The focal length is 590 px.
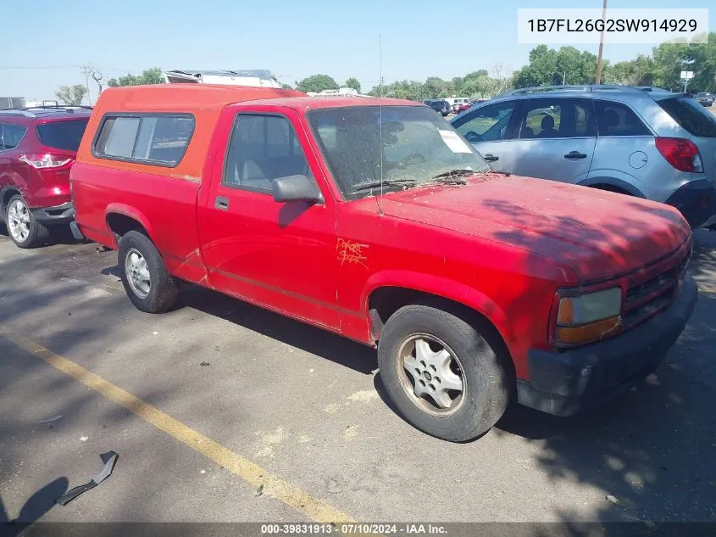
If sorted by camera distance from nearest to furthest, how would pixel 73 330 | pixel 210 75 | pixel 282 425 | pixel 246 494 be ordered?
1. pixel 246 494
2. pixel 282 425
3. pixel 73 330
4. pixel 210 75

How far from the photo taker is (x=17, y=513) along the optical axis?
2959mm

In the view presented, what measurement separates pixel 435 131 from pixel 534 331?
2195 millimetres

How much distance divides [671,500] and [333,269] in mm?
2174

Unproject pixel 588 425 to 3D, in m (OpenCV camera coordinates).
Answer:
(1.38, 0.94, 3.55)

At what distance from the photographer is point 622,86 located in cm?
670

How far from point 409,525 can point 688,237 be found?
98.0 inches

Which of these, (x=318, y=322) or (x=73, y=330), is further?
(x=73, y=330)

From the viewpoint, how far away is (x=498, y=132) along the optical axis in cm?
736

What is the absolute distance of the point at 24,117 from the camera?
841 centimetres

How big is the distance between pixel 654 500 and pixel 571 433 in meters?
0.65

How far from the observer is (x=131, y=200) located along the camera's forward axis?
5164 millimetres

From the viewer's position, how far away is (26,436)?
3.64 m

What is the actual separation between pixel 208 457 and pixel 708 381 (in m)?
3.28

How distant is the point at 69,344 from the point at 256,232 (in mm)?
2174

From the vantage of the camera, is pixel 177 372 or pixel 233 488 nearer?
pixel 233 488

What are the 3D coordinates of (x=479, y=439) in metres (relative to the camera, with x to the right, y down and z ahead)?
(0.71, 1.00, 3.48)

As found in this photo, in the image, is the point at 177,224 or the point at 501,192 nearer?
the point at 501,192

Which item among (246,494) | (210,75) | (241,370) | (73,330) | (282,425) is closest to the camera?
(246,494)

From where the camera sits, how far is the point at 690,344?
4.50 metres

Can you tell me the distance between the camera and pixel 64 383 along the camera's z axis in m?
4.32

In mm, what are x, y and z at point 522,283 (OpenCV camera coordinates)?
(789, 73, 2842)

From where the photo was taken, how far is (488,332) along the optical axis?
3.17 m
